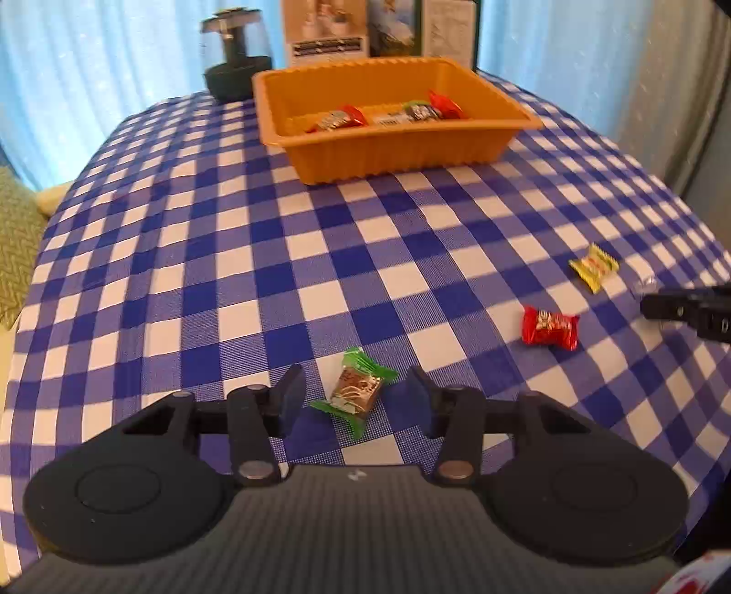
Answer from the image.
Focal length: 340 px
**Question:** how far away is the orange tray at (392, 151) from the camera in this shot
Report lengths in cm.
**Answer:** 28.6 cm

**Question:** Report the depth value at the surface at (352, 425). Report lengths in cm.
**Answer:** 15.7 cm

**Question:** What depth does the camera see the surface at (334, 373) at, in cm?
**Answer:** 18.8 cm

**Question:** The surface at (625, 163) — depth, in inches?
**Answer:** 14.3 in

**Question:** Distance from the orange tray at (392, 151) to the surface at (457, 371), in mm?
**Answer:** 199 mm

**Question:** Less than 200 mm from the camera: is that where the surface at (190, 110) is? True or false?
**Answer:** False

